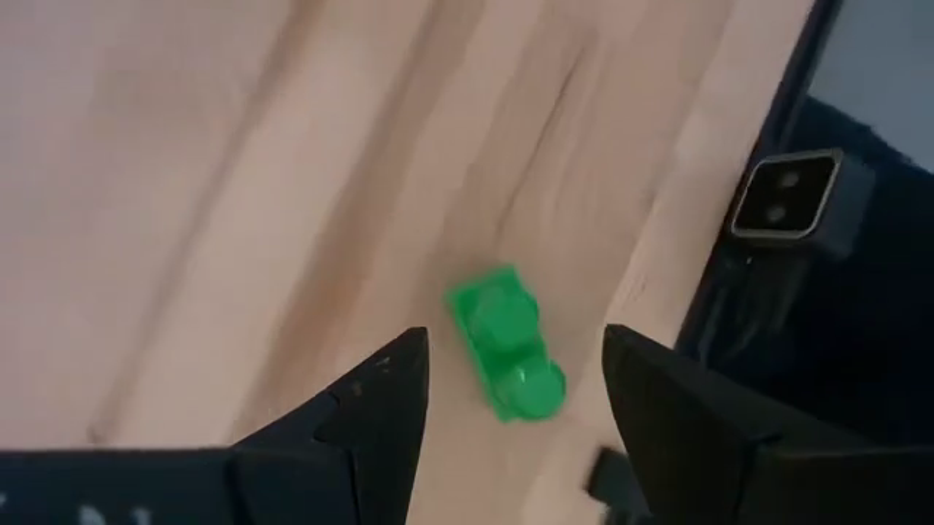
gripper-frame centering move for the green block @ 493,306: Left 0.1 in; down 0.9 in.
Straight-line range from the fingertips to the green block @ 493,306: 3.1 in.
